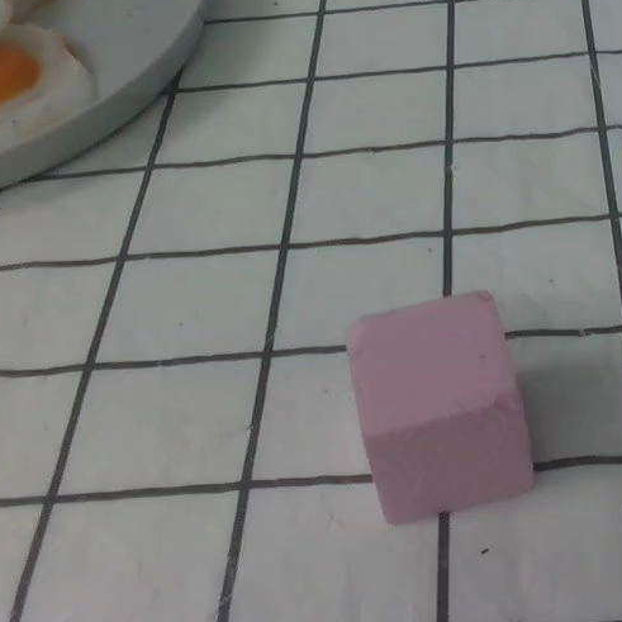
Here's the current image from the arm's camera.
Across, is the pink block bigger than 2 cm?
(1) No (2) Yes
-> (2) Yes
